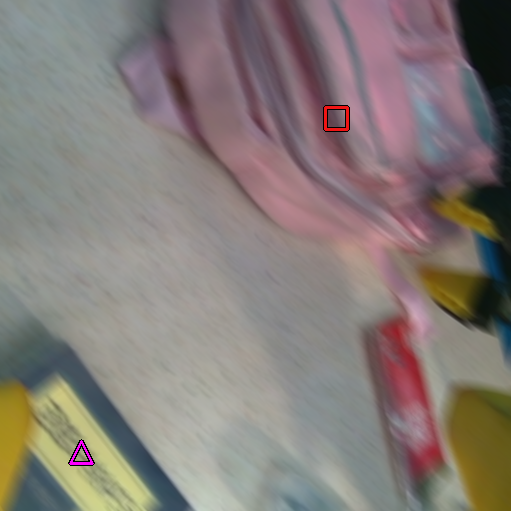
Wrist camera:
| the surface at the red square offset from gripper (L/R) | 0.075 m to the right. |
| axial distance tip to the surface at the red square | 0.263 m. |
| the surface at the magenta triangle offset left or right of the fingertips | 0.080 m to the left. |
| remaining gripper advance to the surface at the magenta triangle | 0.074 m. |
